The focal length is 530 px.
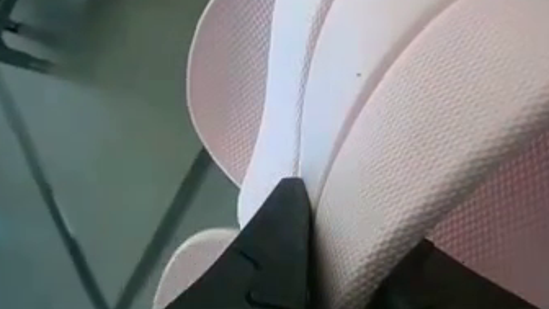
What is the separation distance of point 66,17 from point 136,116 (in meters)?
0.964

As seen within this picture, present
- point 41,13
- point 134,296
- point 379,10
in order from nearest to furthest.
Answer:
1. point 379,10
2. point 134,296
3. point 41,13

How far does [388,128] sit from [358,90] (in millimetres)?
12

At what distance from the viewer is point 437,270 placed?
0.224 feet

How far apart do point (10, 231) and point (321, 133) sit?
2953 mm

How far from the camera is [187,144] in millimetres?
1913

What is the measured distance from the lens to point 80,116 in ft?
8.039

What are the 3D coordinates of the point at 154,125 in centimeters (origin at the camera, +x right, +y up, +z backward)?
(-46.5, 11.7, -206.1)

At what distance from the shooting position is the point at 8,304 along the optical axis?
256.8 cm

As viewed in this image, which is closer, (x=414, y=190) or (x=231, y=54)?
(x=414, y=190)

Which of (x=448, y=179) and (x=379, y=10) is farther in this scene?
(x=379, y=10)

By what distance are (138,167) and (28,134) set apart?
1027mm

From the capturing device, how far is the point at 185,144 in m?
1.920

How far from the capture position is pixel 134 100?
2184 millimetres

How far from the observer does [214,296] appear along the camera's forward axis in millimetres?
63

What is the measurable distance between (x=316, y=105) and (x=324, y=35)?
0.65 inches

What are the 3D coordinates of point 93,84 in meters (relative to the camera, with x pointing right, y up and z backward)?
(-0.828, 0.324, -2.421)

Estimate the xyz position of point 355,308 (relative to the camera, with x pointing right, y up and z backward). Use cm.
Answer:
(1.1, -2.1, -7.5)

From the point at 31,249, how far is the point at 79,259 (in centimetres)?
45.1

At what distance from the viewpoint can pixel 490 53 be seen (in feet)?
0.255

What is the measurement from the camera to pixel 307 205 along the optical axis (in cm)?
9.3

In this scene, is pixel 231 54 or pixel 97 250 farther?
pixel 97 250

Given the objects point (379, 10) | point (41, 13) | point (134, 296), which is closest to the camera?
point (379, 10)
